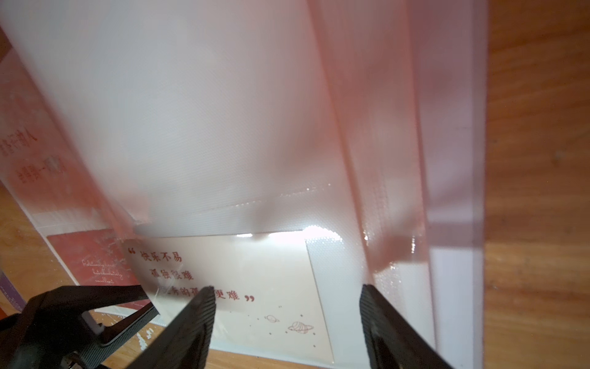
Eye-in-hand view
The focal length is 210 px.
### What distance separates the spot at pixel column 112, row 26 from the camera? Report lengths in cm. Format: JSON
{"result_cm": 9.3}

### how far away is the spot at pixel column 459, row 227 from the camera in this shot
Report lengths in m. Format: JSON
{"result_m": 0.095}

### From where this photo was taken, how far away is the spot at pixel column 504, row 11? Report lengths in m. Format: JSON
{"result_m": 0.067}

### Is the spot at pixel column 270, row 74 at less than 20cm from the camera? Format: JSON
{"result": true}

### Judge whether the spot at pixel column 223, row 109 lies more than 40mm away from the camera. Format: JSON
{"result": true}

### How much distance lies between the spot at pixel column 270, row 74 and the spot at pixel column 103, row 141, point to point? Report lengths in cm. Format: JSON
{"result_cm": 10.8}

